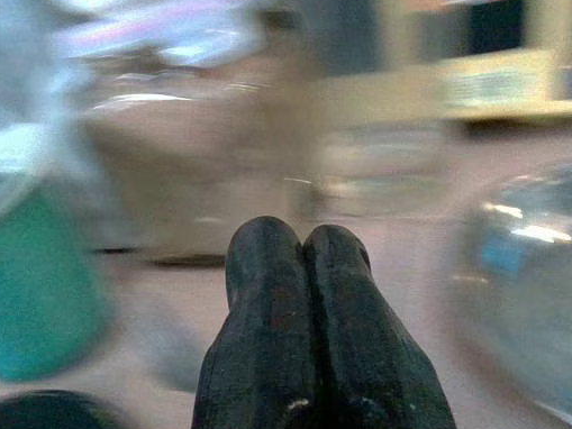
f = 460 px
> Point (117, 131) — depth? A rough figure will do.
9 in
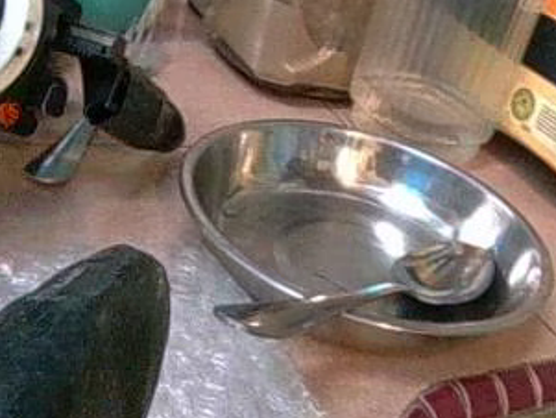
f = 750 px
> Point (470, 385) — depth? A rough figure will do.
11 in
